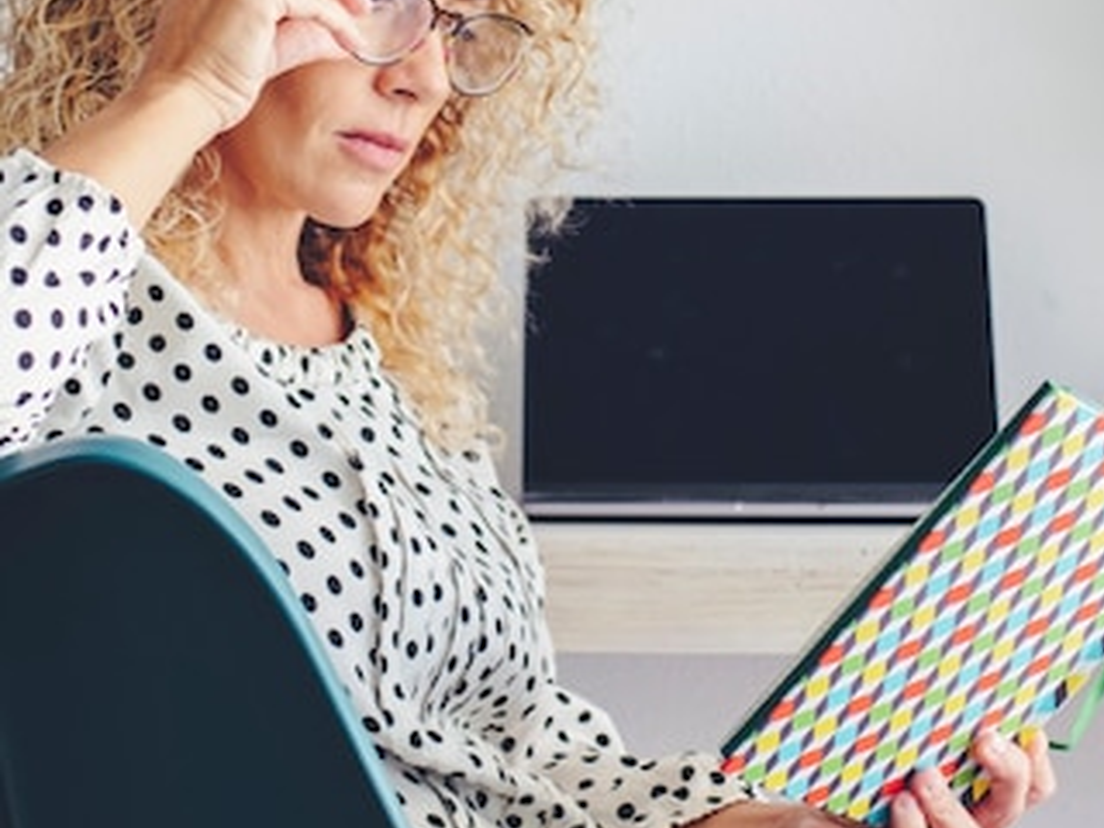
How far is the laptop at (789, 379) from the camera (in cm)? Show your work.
Edge pixels: (523, 358), (996, 358)
True span ~ 33.5 cm
Span in pixels = 996 - 523 = 473 px
Focal length ~ 2510 px
Distance = focal length * true span / span in pixels = 2510 * 33.5 / 473 = 177.8 cm
